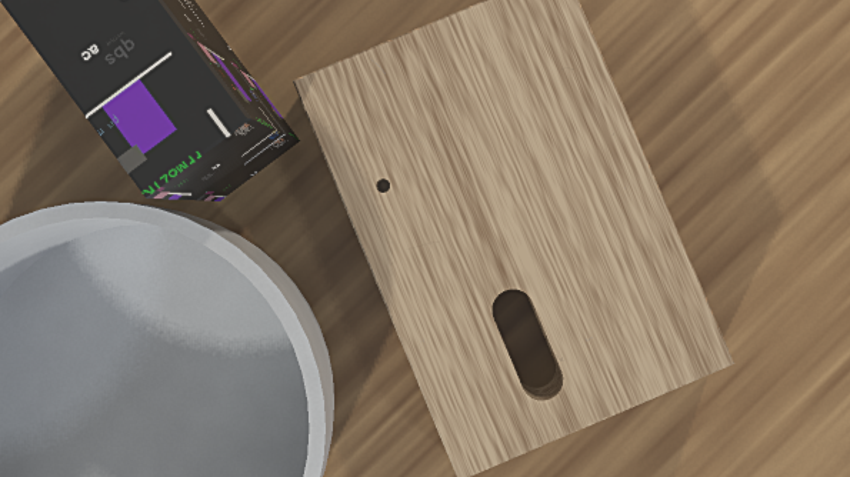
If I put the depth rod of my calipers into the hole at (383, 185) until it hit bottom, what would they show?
7 mm.

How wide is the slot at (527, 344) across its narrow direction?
12 mm.

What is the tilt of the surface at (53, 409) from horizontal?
0 degrees.

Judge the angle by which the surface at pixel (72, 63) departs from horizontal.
0 degrees.

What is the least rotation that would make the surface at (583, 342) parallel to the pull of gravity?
90 degrees.

